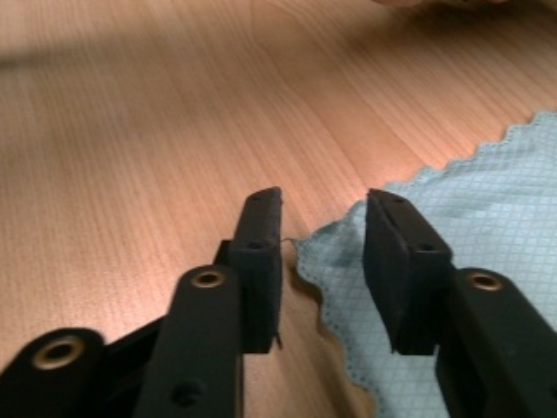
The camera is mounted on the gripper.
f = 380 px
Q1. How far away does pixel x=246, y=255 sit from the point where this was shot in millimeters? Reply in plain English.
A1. That's 73 millimetres.

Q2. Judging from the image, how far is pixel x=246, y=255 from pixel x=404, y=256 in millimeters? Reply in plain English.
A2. Approximately 31 millimetres.

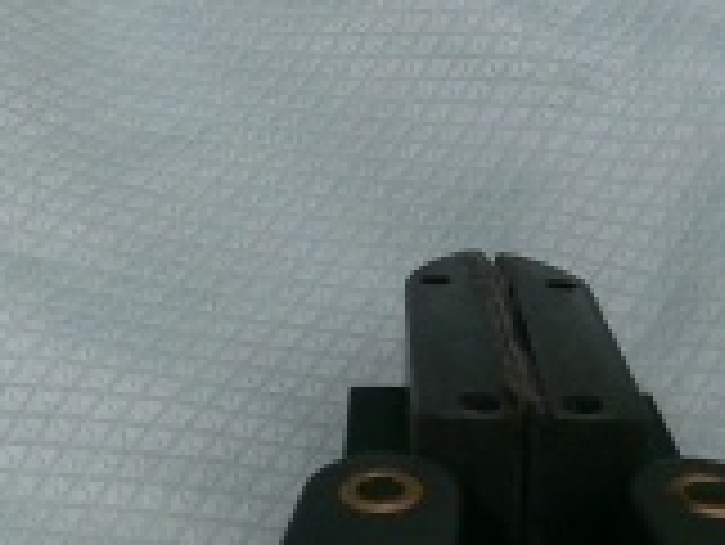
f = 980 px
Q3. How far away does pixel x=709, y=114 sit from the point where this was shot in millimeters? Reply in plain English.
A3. That's 132 millimetres.

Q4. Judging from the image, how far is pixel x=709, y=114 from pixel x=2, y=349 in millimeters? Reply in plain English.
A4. Approximately 95 millimetres.

